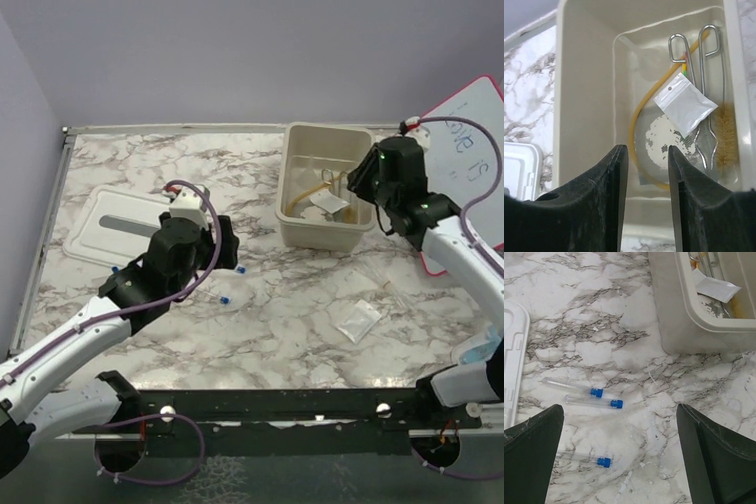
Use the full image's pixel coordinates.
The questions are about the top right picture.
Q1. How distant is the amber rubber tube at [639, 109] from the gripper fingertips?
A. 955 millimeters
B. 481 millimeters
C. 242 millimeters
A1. C.

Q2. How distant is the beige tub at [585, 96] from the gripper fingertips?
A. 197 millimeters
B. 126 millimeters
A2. A.

